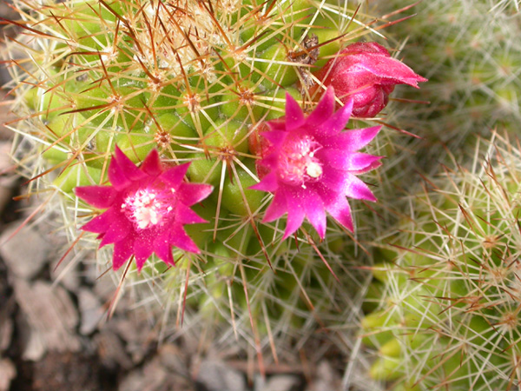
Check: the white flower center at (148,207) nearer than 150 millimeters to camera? yes
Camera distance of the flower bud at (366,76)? 96 millimeters
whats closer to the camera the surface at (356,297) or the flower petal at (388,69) the flower petal at (388,69)
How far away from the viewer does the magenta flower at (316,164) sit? 87 millimeters
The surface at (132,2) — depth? 99 millimeters
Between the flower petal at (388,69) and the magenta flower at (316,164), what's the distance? 18 millimeters
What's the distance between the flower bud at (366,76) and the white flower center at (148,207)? 33 millimeters
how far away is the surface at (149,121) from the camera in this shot 97 millimeters
